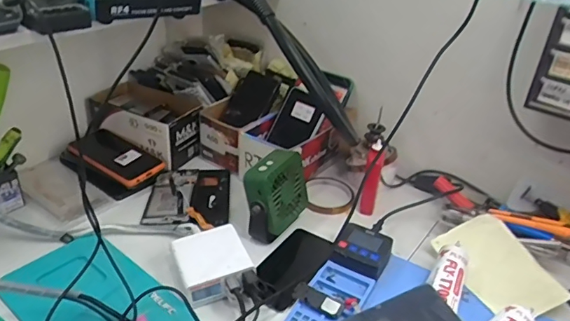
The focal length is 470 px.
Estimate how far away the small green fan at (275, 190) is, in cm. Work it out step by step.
Opposite edges: (274, 150), (274, 240)
True size ~ 13.0 cm
Size in the image = 240 - 150 = 90 px
Distance from the camera = focal length * true size / size in the image = 470 * 13.0 / 90 = 67.9 cm
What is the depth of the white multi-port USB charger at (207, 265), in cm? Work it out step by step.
Opposite edges: (180, 277), (248, 254)
True size ~ 9.2 cm
Size in the image = sqrt((248 - 180)**2 + (277 - 254)**2) = 72 px
Distance from the camera = focal length * true size / size in the image = 470 * 9.2 / 72 = 60.1 cm
